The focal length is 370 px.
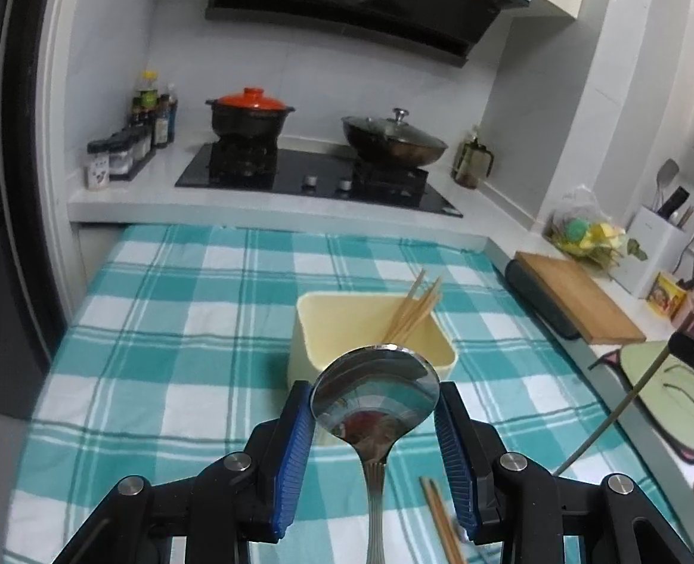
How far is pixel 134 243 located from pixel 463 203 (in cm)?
92.9

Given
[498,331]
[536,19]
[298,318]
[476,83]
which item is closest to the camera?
[298,318]

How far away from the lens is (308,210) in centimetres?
78.9

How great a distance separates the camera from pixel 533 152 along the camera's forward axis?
1020 mm

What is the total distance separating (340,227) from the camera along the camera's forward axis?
0.813 metres

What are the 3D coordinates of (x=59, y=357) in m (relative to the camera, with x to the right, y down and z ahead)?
(-0.399, 0.096, 0.385)

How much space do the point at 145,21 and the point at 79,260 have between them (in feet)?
2.471

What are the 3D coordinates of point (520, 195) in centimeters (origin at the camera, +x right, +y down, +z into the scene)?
(56.0, -28.7, 108.6)

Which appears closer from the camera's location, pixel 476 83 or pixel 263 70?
pixel 263 70

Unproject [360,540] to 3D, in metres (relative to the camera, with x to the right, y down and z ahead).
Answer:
(0.009, 0.253, 0.298)

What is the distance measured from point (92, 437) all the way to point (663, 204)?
4.326 feet

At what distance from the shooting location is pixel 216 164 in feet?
2.906

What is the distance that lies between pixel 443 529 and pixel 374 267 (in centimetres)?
52.7

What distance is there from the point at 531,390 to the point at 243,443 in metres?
0.442

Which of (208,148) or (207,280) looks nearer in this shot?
(207,280)

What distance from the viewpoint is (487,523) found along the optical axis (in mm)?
57

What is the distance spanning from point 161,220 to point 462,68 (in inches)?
45.31

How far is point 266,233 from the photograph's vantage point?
0.773 meters

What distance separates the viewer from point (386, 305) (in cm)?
45.0

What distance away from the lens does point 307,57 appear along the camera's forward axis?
107.5 cm

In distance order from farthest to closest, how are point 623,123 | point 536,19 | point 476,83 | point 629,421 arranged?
point 476,83, point 536,19, point 623,123, point 629,421

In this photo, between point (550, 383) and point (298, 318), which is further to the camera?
point (550, 383)

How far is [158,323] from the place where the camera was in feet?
1.616
